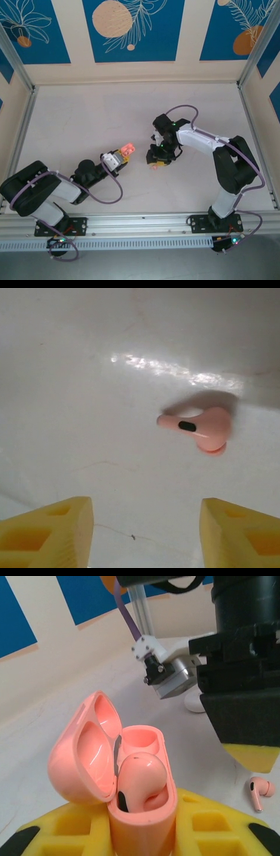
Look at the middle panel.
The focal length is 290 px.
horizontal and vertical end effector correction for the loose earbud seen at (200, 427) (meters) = right 0.02, up 0.02
